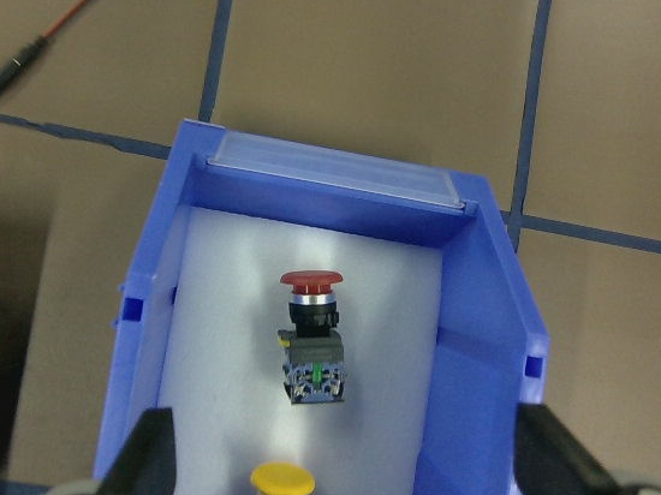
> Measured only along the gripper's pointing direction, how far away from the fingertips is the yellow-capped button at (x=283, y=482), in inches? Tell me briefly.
Approx. 6.3 inches.
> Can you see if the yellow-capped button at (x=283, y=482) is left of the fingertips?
Yep
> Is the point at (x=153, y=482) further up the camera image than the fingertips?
Nope.
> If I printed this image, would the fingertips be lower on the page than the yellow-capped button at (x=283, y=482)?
Nope.
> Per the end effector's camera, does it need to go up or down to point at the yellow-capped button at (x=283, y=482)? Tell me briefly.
Go down to aim at the yellow-capped button at (x=283, y=482).
